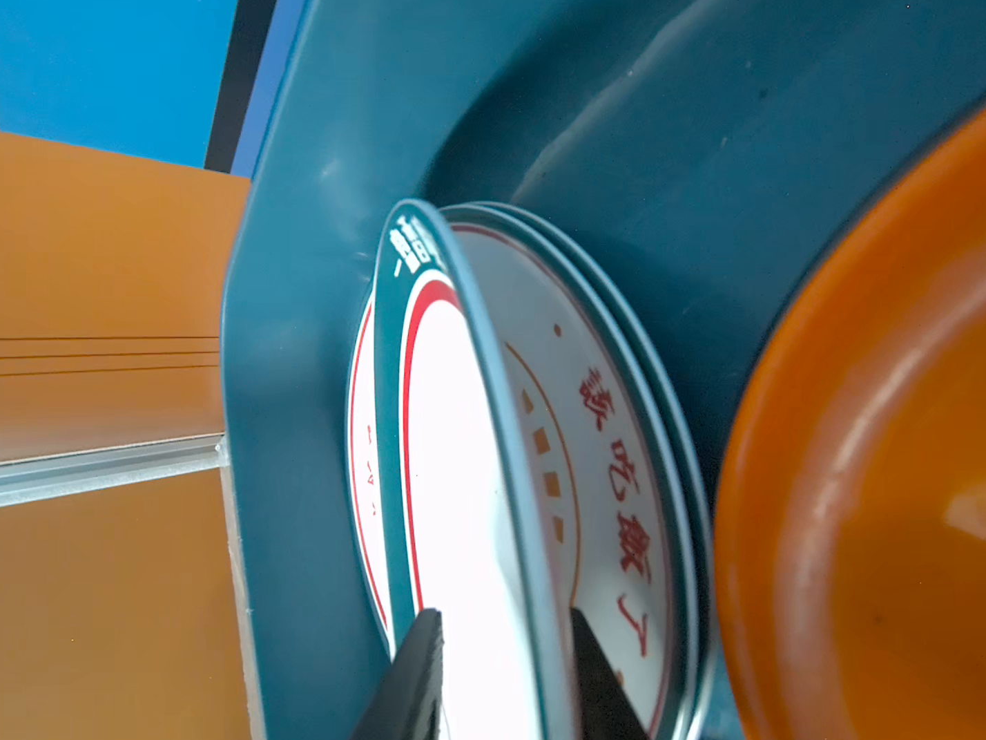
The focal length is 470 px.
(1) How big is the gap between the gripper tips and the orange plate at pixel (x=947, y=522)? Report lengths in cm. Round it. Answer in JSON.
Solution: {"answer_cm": 8}
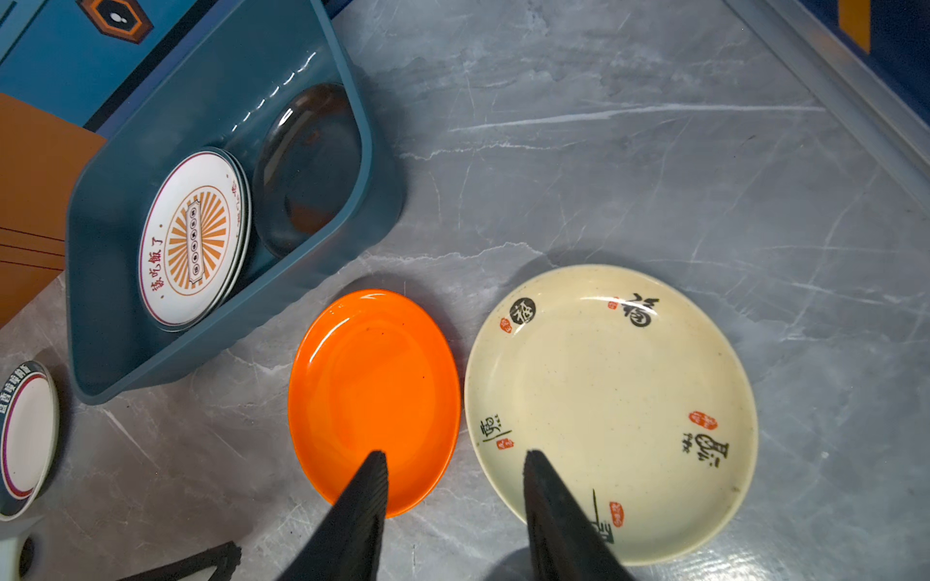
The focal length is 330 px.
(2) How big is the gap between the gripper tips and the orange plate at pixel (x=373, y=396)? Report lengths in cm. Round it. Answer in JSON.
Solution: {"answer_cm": 18}
